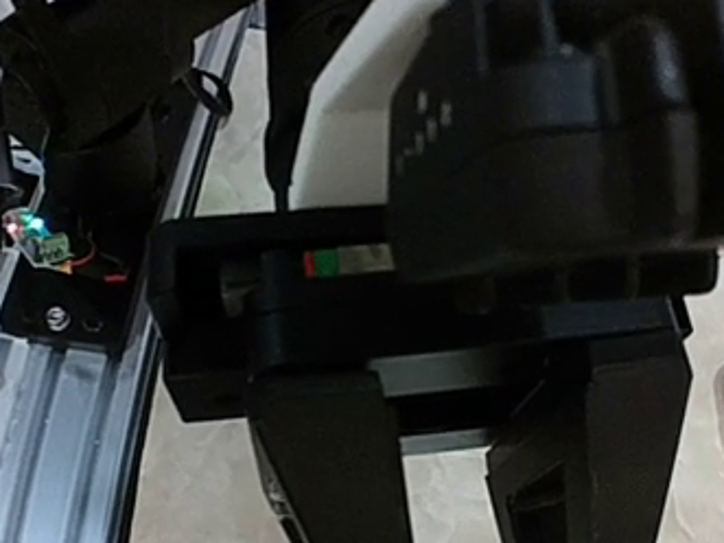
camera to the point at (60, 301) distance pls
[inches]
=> approximately 14 in
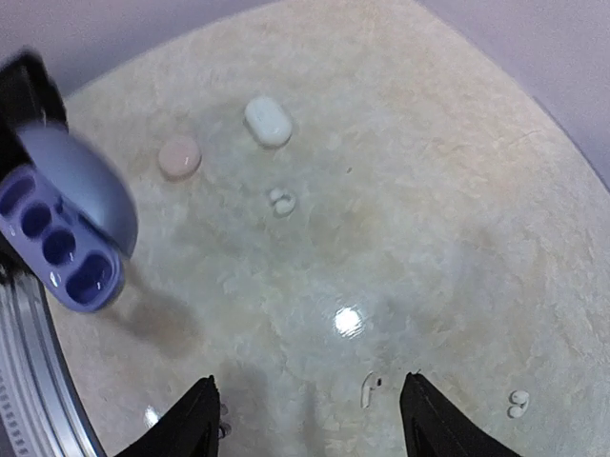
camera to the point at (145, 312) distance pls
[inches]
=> approximately 11 in
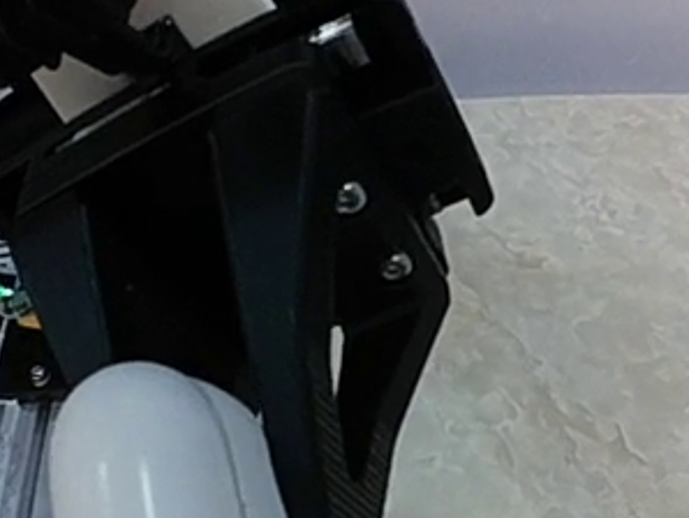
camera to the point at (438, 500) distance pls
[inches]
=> approximately 14 in
